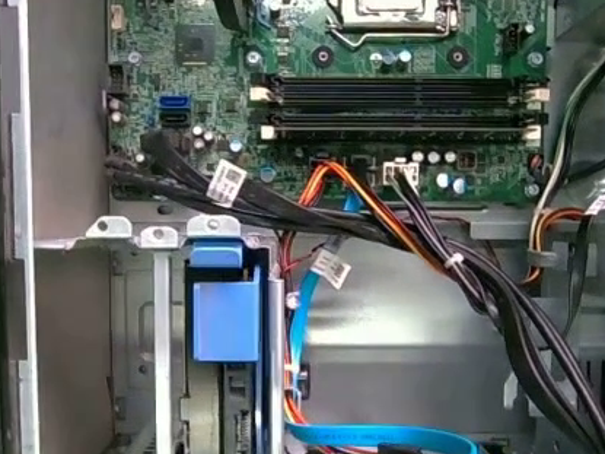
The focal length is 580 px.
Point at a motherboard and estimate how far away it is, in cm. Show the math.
Location: (292, 40)
Edge pixels: (108, 56), (545, 56)
Apparent size = 545 - 108 = 437 px
Actual size ≈ 24.3 cm
Depth = focal length * actual size / apparent size = 580 * 24.3 / 437 = 32.3 cm
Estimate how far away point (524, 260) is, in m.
0.337
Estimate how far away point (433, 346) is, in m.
0.348
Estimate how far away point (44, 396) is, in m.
0.236
